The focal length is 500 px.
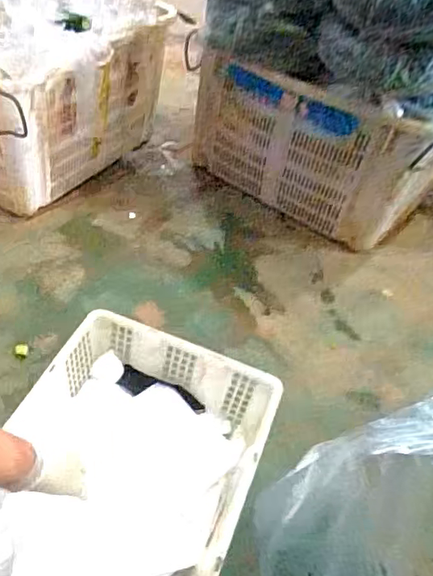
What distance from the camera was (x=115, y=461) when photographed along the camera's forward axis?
2.645 ft

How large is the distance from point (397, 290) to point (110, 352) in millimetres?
767

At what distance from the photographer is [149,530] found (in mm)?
724

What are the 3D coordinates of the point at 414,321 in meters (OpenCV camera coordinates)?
(0.439, 0.087, 1.261)

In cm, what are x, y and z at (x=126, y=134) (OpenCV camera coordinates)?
(-28.4, -44.9, 153.7)

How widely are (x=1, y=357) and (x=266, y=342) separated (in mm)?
557

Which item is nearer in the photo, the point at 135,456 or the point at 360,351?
the point at 135,456

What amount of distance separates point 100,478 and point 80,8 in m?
1.065

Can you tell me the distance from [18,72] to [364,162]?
31.03 inches

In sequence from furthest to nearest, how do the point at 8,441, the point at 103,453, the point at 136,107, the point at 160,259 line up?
the point at 136,107
the point at 160,259
the point at 103,453
the point at 8,441

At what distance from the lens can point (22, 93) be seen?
104.4cm

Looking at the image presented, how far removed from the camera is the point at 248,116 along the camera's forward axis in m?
1.397

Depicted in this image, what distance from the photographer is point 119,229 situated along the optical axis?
132.5 cm

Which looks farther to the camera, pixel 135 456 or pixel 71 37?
pixel 71 37

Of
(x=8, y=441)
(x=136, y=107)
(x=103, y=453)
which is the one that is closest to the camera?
(x=8, y=441)

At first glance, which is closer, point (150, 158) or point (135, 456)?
point (135, 456)

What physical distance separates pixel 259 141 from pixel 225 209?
0.191 m

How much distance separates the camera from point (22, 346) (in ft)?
3.167

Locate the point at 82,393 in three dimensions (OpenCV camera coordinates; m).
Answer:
(-0.249, 0.195, 0.879)

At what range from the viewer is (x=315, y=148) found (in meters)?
1.311

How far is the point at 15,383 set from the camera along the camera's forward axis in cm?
91.6

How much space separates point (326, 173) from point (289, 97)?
200 mm

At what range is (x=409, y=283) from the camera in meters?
1.364
